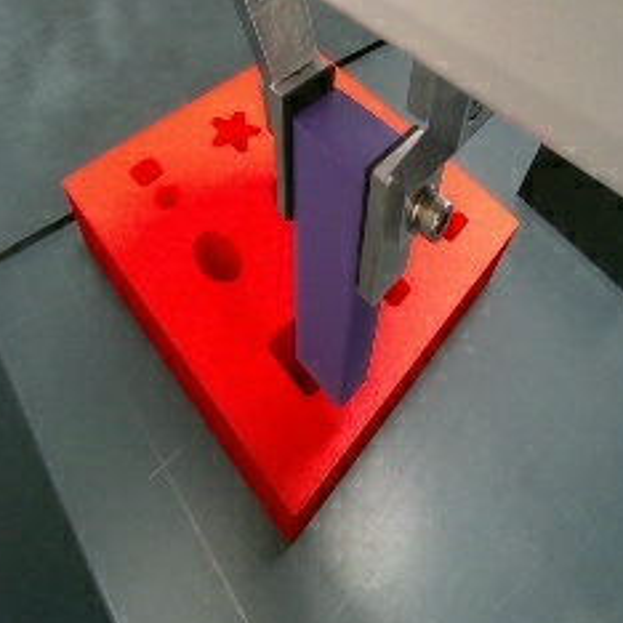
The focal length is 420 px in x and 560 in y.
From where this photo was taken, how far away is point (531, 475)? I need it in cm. 27 cm
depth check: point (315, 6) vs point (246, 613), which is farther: point (315, 6)
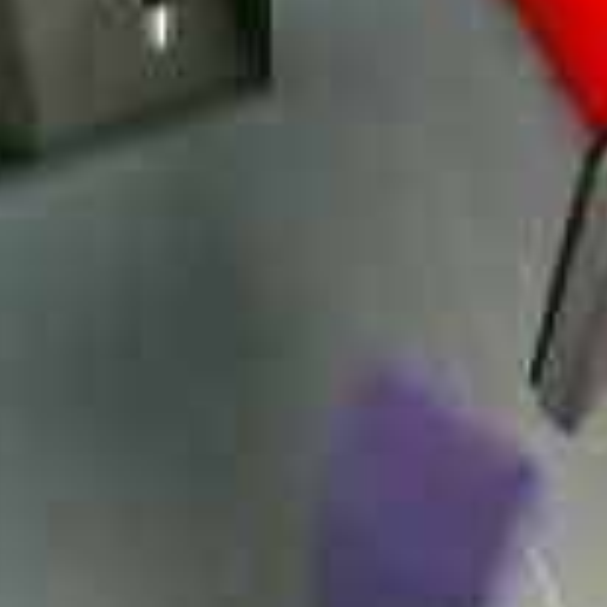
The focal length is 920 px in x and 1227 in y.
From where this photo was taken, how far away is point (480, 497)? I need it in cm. 14 cm
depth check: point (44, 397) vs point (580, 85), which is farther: point (580, 85)
